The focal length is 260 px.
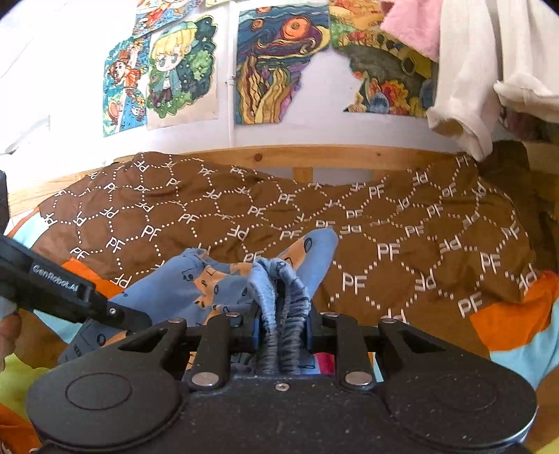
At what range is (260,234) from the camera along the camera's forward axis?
0.45m

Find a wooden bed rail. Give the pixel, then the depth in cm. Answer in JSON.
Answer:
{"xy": [335, 157], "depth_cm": 56.9}

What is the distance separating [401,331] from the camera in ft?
0.27

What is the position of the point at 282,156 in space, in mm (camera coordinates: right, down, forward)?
(-2, -199, 595)

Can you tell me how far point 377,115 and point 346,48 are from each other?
20.0 cm

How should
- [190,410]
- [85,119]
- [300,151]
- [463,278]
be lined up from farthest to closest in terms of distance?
[85,119] → [300,151] → [463,278] → [190,410]

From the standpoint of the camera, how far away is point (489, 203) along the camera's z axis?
300 mm

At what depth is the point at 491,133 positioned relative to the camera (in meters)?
0.28

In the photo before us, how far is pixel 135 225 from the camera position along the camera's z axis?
41.0 centimetres

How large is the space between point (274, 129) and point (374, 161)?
27.0 centimetres

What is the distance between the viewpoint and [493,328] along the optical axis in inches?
7.79

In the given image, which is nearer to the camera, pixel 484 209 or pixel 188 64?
pixel 484 209

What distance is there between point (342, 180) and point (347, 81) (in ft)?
0.87

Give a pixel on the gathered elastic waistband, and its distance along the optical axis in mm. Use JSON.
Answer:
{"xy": [285, 307], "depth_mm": 112}

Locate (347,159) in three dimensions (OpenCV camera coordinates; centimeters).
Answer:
(14.5, -18.7, 56.3)

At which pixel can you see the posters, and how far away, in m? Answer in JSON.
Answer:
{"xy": [269, 66], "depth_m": 0.577}

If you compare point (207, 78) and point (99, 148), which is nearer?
point (207, 78)

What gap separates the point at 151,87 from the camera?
65.3 cm

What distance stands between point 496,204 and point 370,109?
1.322 ft

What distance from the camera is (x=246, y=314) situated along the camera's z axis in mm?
99
